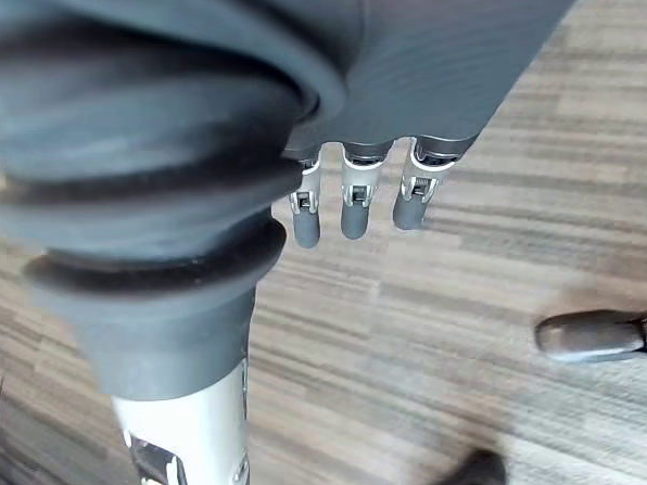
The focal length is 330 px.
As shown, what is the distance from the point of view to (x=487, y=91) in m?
0.080

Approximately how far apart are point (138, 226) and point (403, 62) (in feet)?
0.188

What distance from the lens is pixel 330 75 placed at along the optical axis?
55 millimetres

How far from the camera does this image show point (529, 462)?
0.464 m

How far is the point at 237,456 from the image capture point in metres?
0.074

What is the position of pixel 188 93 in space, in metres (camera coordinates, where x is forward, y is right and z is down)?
(0.042, -0.017, -0.019)

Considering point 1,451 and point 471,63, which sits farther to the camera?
point 1,451

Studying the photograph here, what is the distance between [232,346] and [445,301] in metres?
0.488

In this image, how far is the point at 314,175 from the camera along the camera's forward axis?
14.6 cm

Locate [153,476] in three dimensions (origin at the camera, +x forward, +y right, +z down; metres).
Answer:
(0.062, -0.034, 0.046)

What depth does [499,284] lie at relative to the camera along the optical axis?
1.570 ft

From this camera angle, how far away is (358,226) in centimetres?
19.3

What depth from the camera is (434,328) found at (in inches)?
20.01

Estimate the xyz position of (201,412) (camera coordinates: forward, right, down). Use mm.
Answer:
(65, -25, 35)

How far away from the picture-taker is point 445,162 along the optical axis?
0.130 meters

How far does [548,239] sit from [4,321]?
1271 mm

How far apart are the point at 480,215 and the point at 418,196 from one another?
0.377m

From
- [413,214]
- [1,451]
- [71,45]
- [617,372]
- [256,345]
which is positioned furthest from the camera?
[1,451]

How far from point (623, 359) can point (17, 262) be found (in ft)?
4.241

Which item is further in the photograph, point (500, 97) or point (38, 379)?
point (38, 379)

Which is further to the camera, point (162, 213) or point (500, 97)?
point (500, 97)

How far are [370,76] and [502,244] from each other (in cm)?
47.6

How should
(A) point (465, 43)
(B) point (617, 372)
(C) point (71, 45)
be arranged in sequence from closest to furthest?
(C) point (71, 45) → (A) point (465, 43) → (B) point (617, 372)
